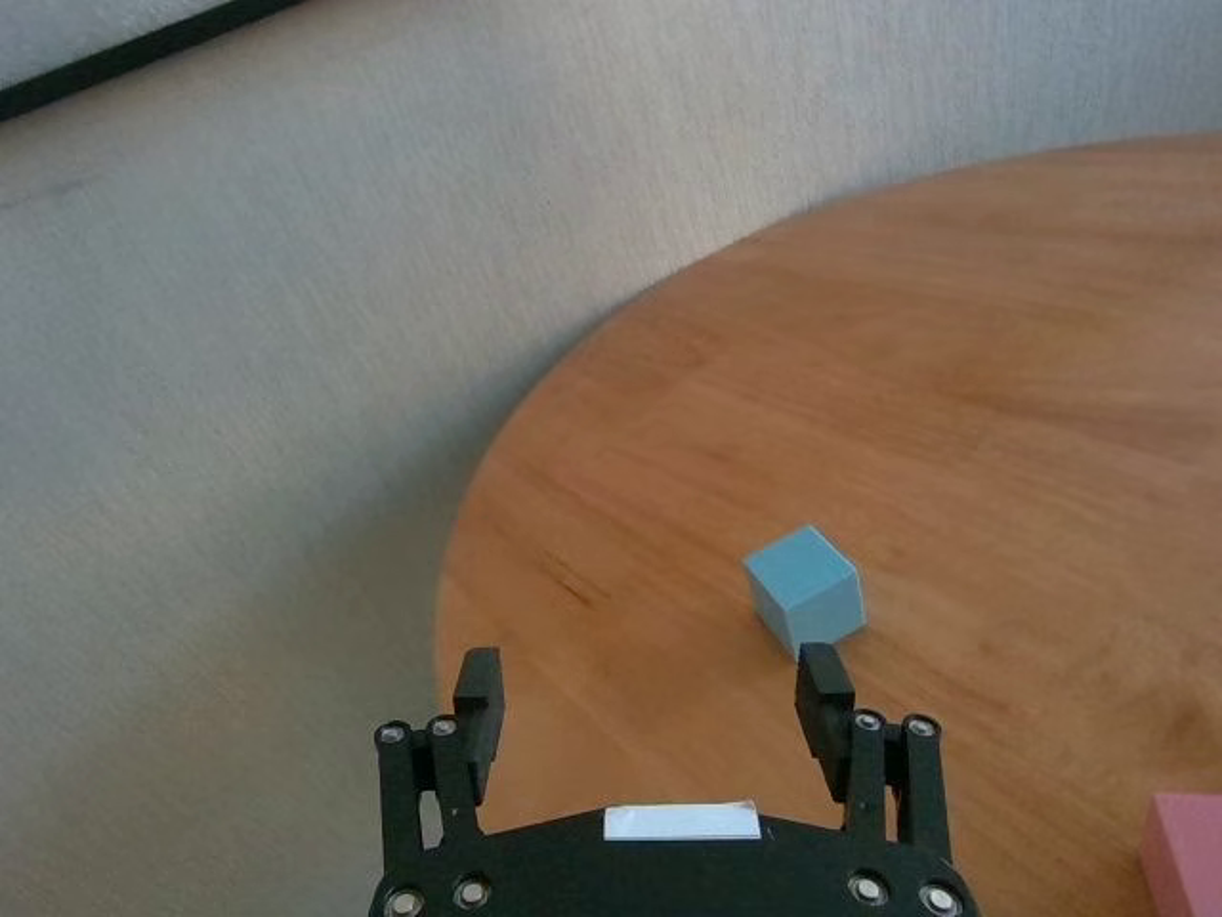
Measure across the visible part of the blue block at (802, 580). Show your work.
Physical size ≈ 4.2 cm
Endpoints: (781, 538), (833, 642)
Apparent size = √((833 - 781)² + (642 - 538)²) = 116 px
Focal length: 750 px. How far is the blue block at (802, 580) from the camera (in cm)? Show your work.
Depth = focal length · physical size / apparent size = 750 · 4.2 / 116 = 27.2 cm
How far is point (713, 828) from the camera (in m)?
0.105
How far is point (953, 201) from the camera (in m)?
0.509
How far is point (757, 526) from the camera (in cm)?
33.4
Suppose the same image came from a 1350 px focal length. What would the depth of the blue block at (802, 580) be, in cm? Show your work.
Depth = focal length · physical size / apparent size = 1350 · 4.2 / 116 = 48.9 cm
